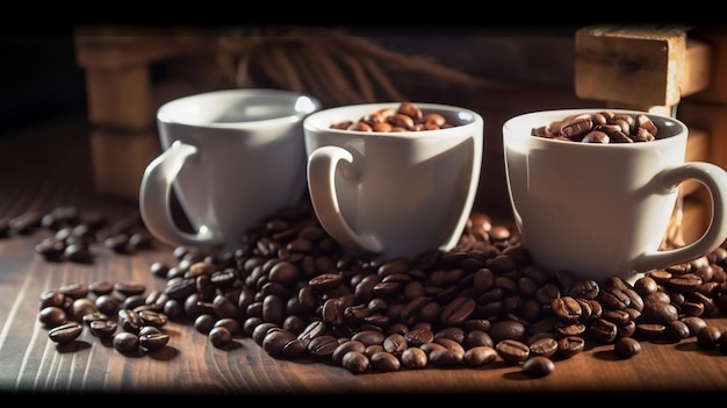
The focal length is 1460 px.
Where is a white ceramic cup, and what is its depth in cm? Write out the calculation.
Pixel: (225, 163)
Edges: (149, 228), (309, 95)
Apparent span = √((309 − 149)² + (228 − 95)²) = 208 px
True span ≈ 10.0 cm
Distance = focal length × true span ÷ apparent span = 1460 × 10.0 ÷ 208 = 70.2 cm
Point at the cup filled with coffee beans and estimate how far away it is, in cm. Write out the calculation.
Pixel: (394, 174)
Edges: (308, 179), (480, 170)
Apparent span = √((480 − 308)² + (179 − 170)²) = 172 px
True span ≈ 7.8 cm
Distance = focal length × true span ÷ apparent span = 1460 × 7.8 ÷ 172 = 66.2 cm
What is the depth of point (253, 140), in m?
0.693
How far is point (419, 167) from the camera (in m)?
0.648
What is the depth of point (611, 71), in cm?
67.1
